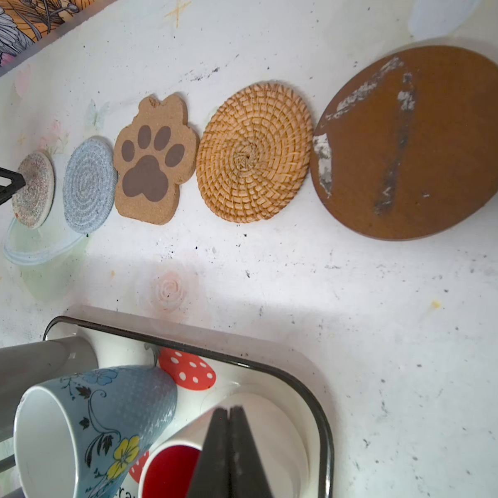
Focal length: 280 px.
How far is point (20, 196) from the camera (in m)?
0.434
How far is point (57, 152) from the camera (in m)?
0.392
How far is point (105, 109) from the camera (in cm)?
34.0
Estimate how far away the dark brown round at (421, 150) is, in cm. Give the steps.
Real size: about 10.7 cm
Edges: (368, 66), (465, 218)
Apparent size = sqrt((465 - 368)^2 + (218 - 66)^2) = 180 px
Depth = focal length * real size / apparent size = 280 * 10.7 / 180 = 16.6 cm
